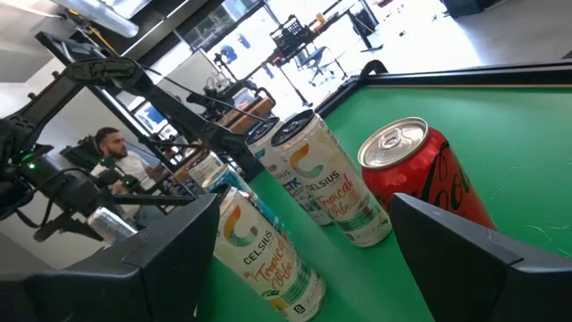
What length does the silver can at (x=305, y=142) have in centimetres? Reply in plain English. I'd put the silver can at (x=305, y=142) at 17cm.
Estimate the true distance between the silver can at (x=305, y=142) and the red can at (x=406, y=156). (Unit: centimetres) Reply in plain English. They're about 10cm apart.
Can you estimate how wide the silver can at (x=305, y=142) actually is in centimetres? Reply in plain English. It measures about 5cm.
